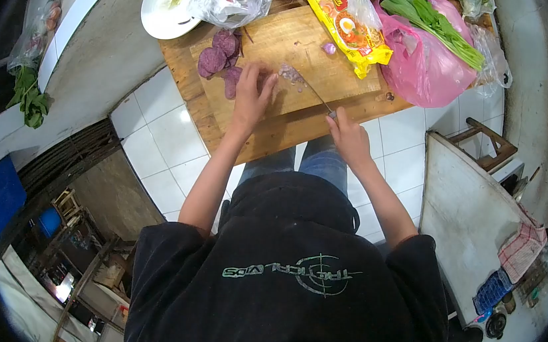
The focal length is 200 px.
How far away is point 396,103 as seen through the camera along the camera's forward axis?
17.45 inches

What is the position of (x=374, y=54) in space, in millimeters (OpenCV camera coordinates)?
(192, -221, 309)

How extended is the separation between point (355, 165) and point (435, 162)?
4.074 feet

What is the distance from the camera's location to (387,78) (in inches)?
15.68

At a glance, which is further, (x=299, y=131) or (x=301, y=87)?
(x=299, y=131)

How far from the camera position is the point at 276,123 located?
49.7 centimetres

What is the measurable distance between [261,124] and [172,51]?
0.31m

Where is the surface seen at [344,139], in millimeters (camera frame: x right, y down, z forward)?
(145, -65, 400)

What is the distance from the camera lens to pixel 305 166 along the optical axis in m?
0.63

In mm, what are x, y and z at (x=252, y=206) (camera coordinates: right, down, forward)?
(-46, 74, 422)

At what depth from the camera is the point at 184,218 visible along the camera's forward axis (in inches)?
13.98

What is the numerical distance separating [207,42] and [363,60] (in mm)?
333

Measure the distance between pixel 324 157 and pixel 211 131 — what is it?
33.7 cm

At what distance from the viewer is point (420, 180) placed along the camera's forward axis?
1.41m

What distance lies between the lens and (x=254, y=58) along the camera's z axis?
39.0 centimetres

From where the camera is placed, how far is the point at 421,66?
250 mm

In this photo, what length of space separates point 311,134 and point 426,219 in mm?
1616

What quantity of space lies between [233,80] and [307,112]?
19.5cm

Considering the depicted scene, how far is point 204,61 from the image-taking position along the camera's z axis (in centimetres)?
37.7
